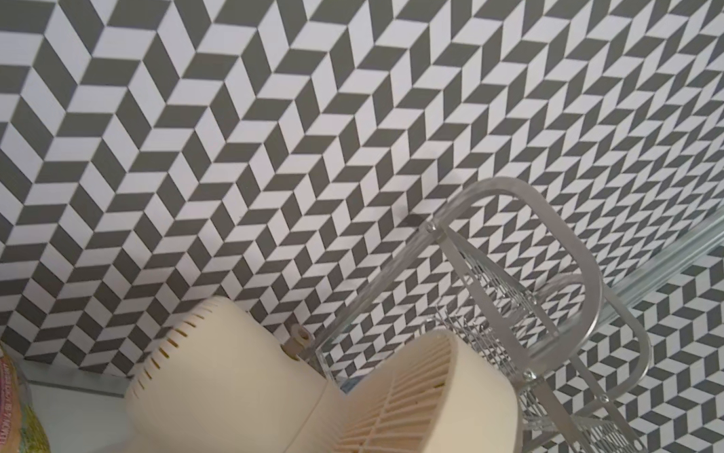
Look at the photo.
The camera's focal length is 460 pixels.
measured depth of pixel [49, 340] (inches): 15.0
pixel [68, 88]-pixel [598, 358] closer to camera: pixel [68, 88]
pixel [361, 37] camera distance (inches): 13.5
